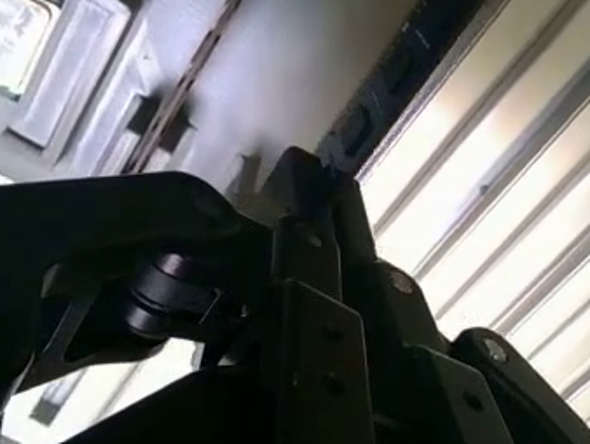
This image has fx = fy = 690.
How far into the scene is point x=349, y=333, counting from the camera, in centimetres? About 9 cm.
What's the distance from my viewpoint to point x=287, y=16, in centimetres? About 19 cm.
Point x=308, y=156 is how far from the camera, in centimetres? About 15 cm.
